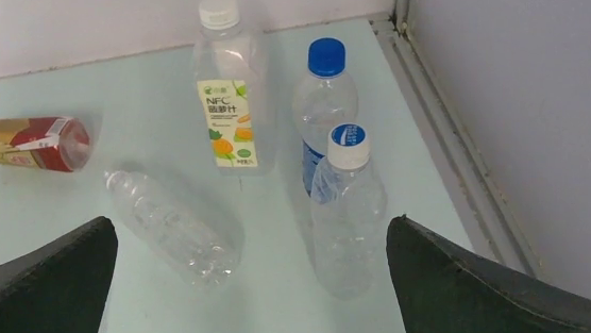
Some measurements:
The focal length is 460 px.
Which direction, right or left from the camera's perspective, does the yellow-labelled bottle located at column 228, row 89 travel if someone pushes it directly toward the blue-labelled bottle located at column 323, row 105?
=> Right
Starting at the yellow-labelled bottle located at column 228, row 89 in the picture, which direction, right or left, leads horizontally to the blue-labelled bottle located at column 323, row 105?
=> Right
